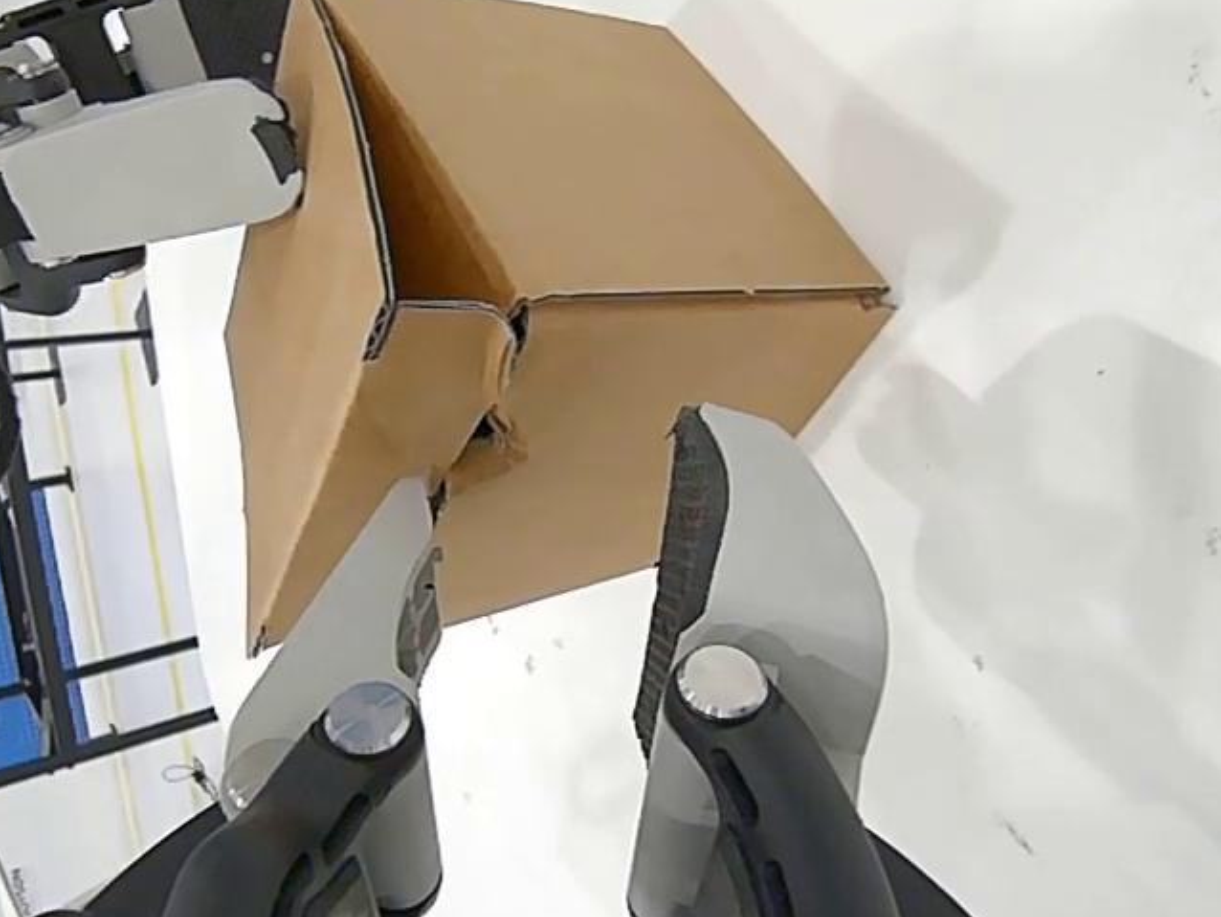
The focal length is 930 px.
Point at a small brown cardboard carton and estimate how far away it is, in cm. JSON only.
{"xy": [538, 244], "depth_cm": 12.3}
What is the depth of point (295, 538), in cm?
13.4
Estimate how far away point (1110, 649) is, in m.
0.14
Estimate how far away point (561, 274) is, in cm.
12.2
